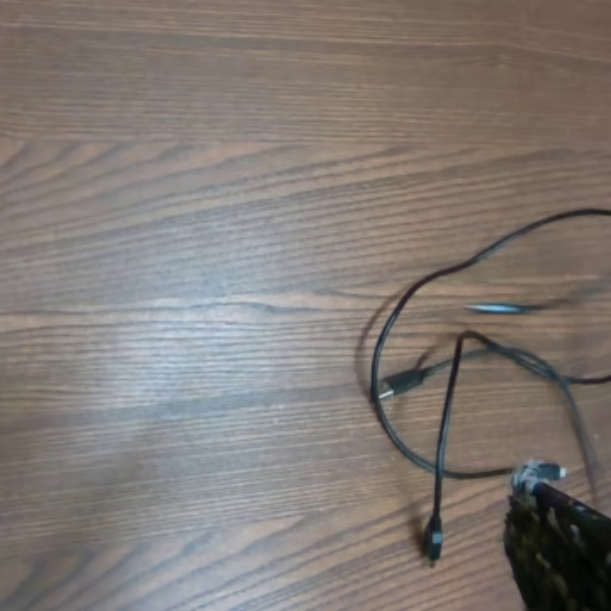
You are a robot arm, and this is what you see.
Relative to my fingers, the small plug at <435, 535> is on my right.
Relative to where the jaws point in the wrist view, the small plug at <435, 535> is 10.5 inches down.
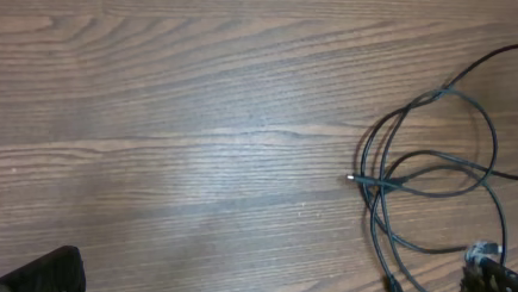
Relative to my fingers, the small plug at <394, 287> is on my right.
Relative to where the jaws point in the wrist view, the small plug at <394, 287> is 10.1 inches down.
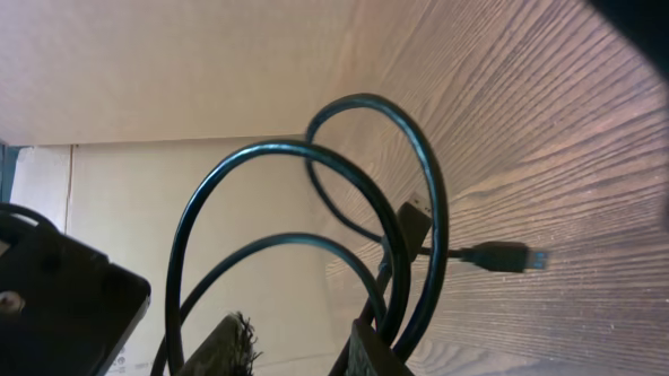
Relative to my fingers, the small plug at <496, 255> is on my right.
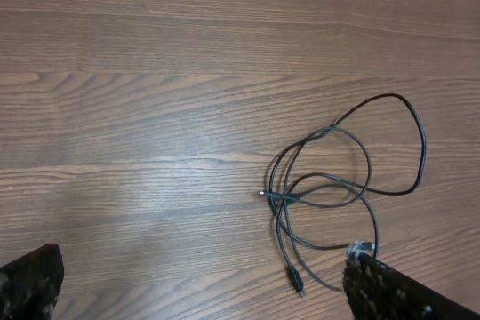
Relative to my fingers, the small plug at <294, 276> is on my right.
